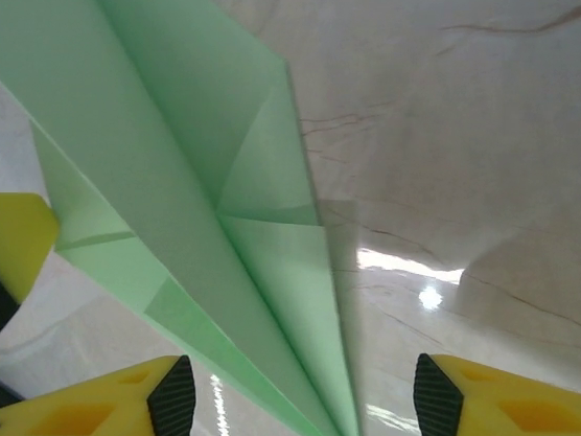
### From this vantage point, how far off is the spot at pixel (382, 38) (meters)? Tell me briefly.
Roughly 0.094 m.

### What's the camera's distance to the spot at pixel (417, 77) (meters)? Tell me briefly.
Roughly 0.092 m.

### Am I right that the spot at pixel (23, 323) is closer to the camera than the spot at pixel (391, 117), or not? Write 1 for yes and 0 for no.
0

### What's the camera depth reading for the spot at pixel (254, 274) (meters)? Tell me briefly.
The spot at pixel (254, 274) sits about 0.135 m away.

